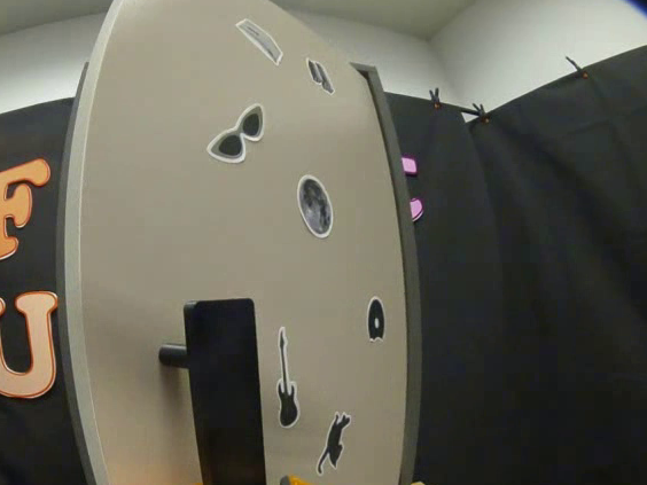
What's the distance from my viewpoint to the surface at (450, 417)?
=> 101.0 centimetres
So how far away from us is the surface at (16, 378) in this picture?
=> 62.3 centimetres
Tell me the distance between the camera and the surface at (1, 171).
=> 76.0 centimetres
Depth reading at the surface at (18, 260)?
=> 70.9 centimetres
